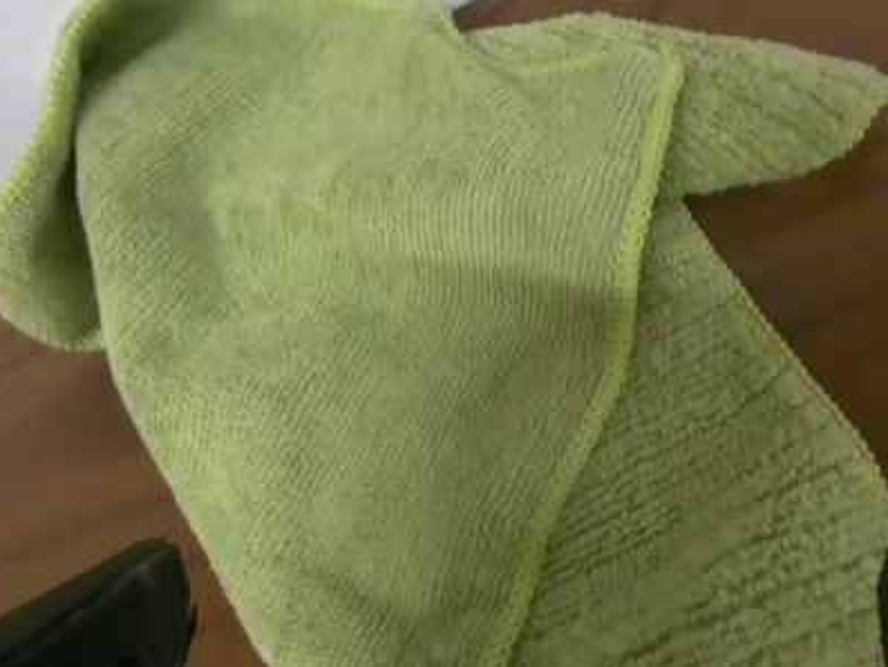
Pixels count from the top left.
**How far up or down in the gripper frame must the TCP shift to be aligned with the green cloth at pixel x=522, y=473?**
2.2 centimeters down

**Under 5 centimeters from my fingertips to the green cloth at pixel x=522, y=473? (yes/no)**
no

